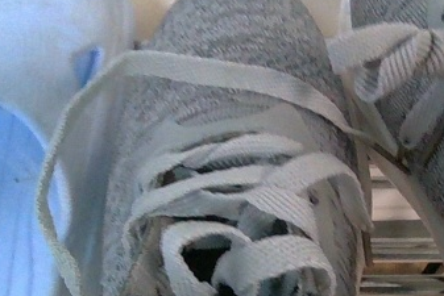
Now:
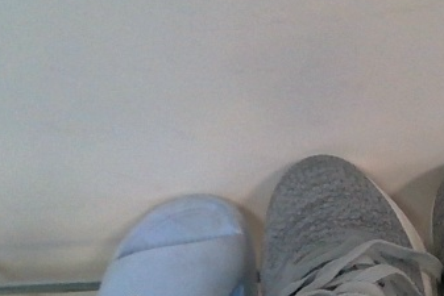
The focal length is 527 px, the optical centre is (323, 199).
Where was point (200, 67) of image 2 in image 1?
out of view
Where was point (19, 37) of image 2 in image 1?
out of view
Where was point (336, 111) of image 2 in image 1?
out of view
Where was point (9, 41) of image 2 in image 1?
out of view
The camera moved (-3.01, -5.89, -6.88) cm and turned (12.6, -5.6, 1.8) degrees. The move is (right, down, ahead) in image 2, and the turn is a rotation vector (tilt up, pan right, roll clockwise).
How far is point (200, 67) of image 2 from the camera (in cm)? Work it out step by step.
Match in image 1: out of view, so can't triangulate
Estimated depth ≈ 24.9 cm
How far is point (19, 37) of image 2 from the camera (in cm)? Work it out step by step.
Match in image 1: out of view, so can't triangulate
Estimated depth ≈ 23.5 cm
